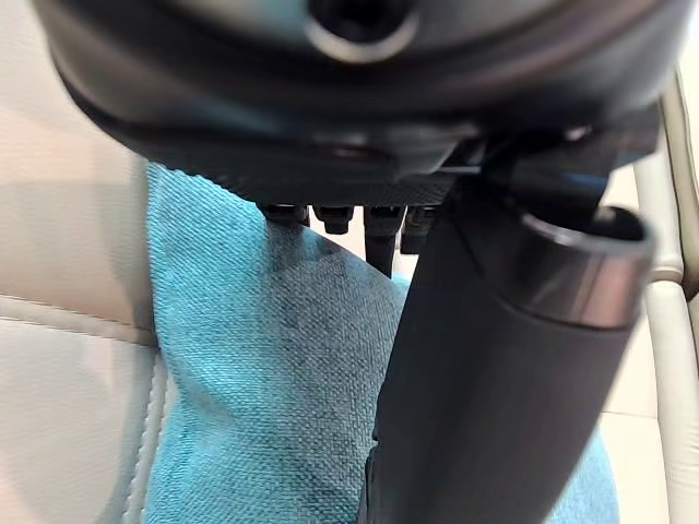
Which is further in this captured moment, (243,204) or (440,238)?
(243,204)

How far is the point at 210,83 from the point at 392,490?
0.260 feet

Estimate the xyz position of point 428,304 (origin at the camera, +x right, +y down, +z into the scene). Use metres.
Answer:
(0.012, 0.005, 0.060)

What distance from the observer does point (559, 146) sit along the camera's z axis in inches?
1.84

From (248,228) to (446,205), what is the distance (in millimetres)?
100

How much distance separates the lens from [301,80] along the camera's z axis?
4.0 cm

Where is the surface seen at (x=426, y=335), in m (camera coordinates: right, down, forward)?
(0.011, 0.010, 0.059)

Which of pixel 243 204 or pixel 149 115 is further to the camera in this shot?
pixel 243 204

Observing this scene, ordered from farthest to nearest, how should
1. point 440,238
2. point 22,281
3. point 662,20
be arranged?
point 22,281
point 440,238
point 662,20

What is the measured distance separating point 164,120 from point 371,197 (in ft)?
0.143

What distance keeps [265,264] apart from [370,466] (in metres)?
0.083

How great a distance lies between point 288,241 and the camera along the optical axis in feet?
0.447

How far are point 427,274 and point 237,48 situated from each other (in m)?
0.044

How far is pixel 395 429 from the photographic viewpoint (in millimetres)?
67

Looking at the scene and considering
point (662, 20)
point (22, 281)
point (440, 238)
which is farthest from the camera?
point (22, 281)

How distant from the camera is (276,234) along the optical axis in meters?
0.136

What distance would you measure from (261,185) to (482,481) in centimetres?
7.3

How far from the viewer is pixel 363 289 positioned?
0.451 ft

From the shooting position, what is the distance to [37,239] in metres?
0.139

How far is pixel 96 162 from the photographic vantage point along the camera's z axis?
162 mm

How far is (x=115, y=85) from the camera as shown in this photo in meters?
0.043

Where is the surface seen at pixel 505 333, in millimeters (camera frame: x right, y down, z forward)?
(20, 8, 46)

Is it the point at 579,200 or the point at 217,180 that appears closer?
the point at 579,200
